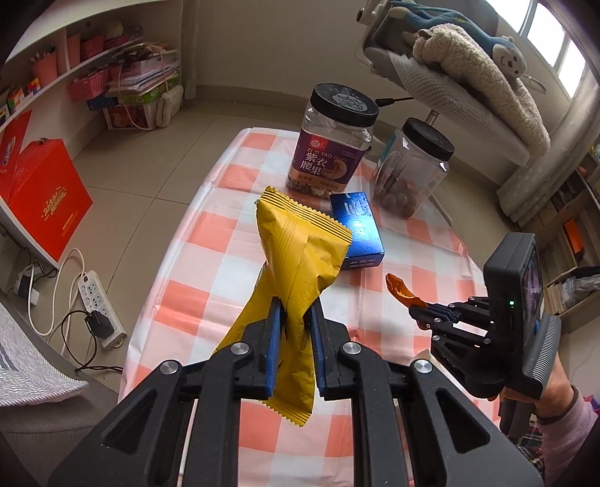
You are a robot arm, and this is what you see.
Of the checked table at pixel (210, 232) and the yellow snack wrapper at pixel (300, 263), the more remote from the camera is the checked table.
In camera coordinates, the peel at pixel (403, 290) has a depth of 9.7 inches.
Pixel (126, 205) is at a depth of 23.8 inches.
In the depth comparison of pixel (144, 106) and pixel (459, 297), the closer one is pixel (459, 297).
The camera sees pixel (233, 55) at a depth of 31.7 inches.
